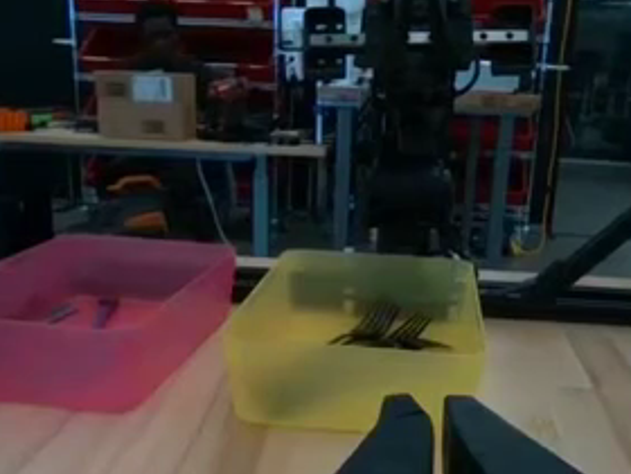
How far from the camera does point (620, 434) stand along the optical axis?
50.5 centimetres

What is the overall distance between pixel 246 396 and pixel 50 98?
3.639 m

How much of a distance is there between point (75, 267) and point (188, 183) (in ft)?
7.537

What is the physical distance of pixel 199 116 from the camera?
9.187ft

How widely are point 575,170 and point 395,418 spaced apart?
4858 mm

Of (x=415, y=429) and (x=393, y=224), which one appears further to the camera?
(x=393, y=224)

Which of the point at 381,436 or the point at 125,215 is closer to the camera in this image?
the point at 381,436

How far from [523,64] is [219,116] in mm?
2254

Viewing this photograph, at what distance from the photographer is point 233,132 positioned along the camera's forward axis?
9.089 feet

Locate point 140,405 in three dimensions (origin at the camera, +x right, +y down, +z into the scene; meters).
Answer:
(-0.129, 0.126, 0.547)

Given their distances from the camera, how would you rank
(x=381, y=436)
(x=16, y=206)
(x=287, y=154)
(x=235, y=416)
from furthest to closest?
1. (x=16, y=206)
2. (x=287, y=154)
3. (x=235, y=416)
4. (x=381, y=436)

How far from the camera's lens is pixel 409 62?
583 mm

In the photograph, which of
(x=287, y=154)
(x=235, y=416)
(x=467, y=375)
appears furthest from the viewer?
(x=287, y=154)

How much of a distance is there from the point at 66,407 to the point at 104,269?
0.845 ft

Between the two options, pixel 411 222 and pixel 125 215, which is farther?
pixel 125 215

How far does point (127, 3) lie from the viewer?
3778 millimetres

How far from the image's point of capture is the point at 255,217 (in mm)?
2894

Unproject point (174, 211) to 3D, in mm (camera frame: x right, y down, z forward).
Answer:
(-516, -90, 2799)

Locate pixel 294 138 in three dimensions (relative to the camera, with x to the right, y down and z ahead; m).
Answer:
(-0.069, -0.348, 2.705)

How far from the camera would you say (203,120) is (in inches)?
110.75

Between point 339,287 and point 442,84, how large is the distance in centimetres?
23.4

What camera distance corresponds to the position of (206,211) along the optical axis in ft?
9.803

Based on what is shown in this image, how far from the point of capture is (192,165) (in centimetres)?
305.7
